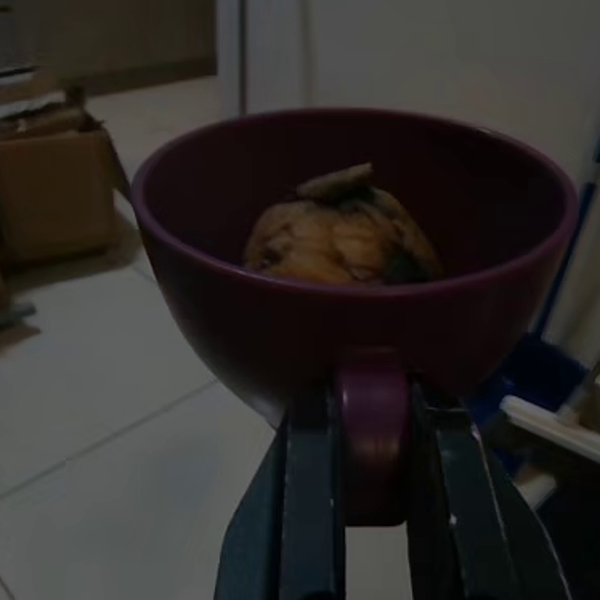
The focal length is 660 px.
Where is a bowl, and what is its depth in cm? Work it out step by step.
Pixel: (355, 254)
Endpoints: (144, 163), (516, 340)
Apparent size = √((516 - 144)² + (340 - 163)²) = 412 px
Actual size ≈ 8.3 cm
Distance from the camera = focal length × actual size / apparent size = 660 × 8.3 / 412 = 13.3 cm
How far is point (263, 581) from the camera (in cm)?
6.8
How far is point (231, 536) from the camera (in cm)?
7.6
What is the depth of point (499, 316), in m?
0.113
